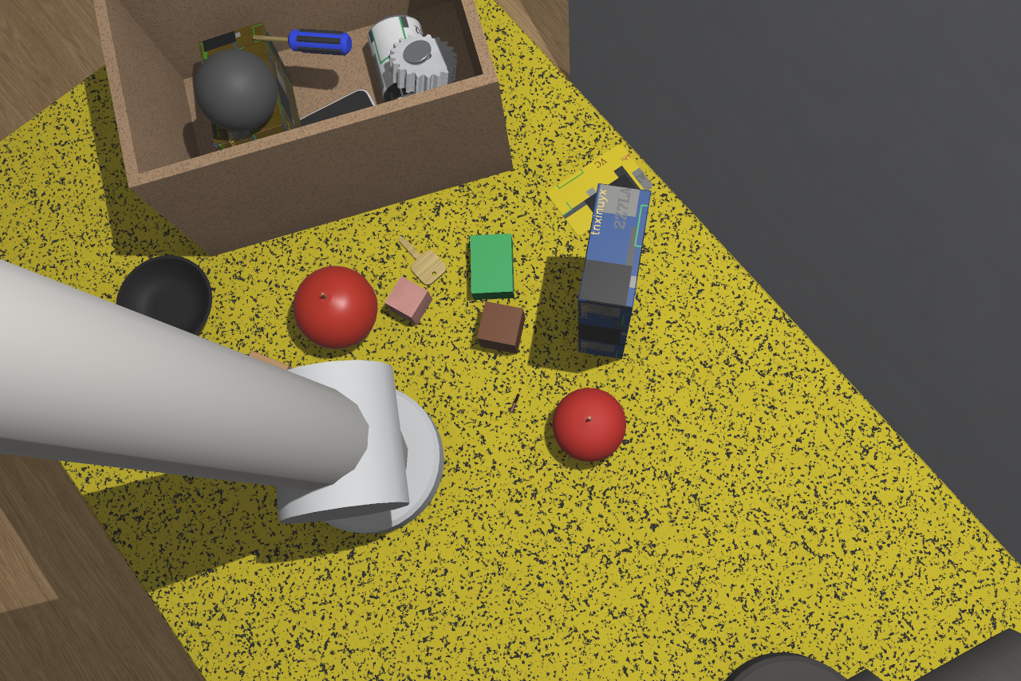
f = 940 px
Query: Can you tell if the screwdriver at column 314, row 41 is more than 500 mm away from the camera?
(1) Yes (2) No
Result: 1
Query: Find the distance between the gear at column 423, row 70 and the camera.
(1) 1191 mm (2) 579 mm (3) 830 mm
Result: 3
Query: Any idea how far the block at column 492, row 266 is from the gear at column 423, row 70?
(1) 183 mm (2) 294 mm
Result: 1
